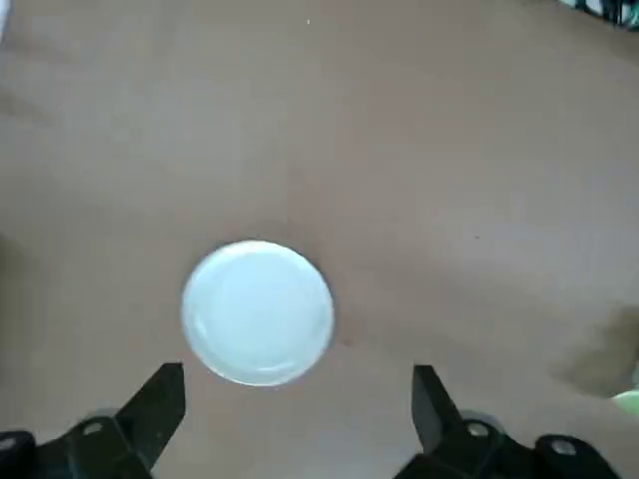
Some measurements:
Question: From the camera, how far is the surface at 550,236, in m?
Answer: 0.495 m

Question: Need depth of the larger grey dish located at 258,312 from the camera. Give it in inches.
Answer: 19.4 in

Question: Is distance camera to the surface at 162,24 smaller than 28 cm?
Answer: No

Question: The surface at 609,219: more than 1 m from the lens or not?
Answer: No

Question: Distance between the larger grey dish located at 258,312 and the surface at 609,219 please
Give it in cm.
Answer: 46.6 cm

